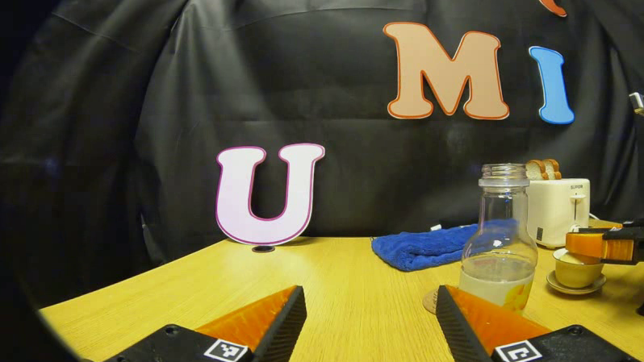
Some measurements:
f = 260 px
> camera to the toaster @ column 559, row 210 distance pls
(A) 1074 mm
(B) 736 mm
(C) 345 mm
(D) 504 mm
C
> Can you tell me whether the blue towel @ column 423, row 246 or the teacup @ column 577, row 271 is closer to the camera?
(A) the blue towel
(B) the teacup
B
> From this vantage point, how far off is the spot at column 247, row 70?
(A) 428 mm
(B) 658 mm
B
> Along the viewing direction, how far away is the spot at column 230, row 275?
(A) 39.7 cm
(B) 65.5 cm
A
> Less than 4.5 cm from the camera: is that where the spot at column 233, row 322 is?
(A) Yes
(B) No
B
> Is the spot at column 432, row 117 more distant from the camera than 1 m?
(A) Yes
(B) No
B
